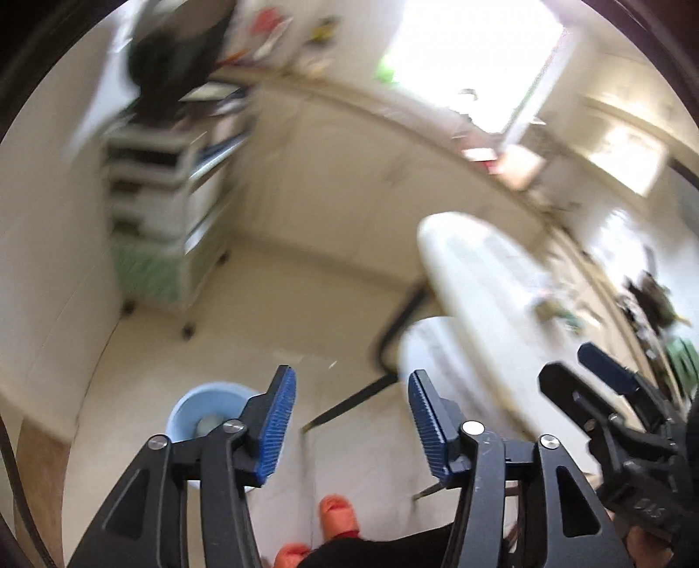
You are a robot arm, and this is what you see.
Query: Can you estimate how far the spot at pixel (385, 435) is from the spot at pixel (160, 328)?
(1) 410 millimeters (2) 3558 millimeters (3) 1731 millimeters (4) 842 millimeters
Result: 4
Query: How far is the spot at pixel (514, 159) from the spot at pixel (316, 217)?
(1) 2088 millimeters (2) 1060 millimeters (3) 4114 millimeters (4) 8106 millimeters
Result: 2
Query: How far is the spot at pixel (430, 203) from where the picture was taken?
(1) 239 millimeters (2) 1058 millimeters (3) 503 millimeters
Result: 2
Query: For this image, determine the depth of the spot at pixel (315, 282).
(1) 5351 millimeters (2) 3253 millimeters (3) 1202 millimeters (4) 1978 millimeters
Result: 3
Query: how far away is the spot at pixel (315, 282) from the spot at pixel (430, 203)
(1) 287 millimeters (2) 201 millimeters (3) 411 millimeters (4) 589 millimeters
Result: 4
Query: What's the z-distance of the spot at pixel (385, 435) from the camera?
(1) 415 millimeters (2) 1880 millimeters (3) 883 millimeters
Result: 3
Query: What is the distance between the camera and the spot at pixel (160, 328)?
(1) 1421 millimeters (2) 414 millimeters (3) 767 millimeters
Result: 3
